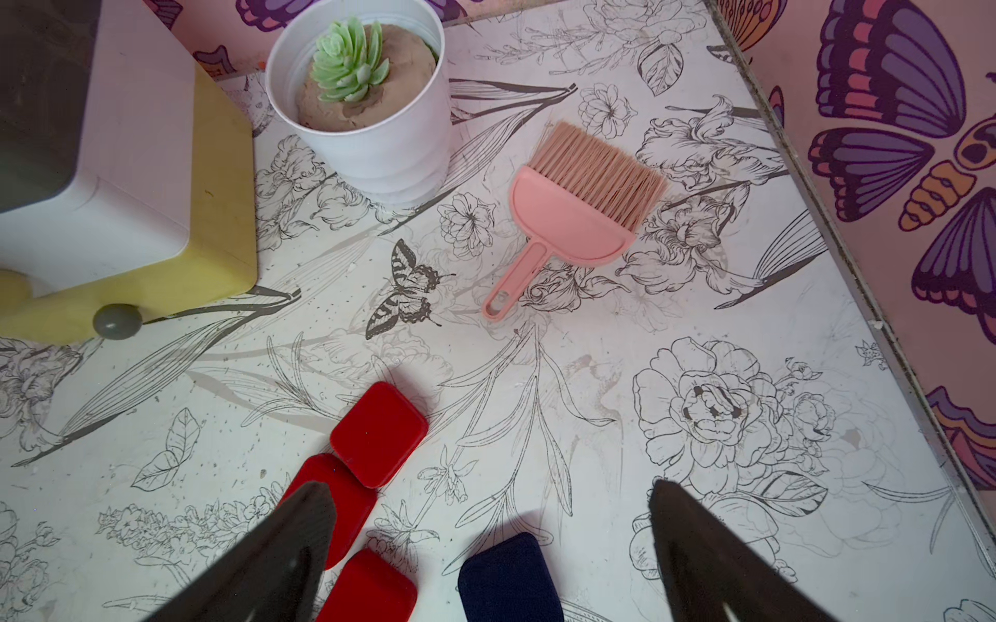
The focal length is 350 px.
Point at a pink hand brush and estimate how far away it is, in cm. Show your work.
Location: (582, 197)
Edges: (510, 210), (605, 264)
Size in pixels = √((605 − 510)² + (264 − 210)²) = 109 px
Actual size ≈ 9.7 cm
Distance from the camera = focal length × actual size ÷ size in pixels = 350 × 9.7 ÷ 109 = 31.1 cm
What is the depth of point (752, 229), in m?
0.30
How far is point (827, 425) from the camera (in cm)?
25.9
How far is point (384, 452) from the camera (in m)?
0.26
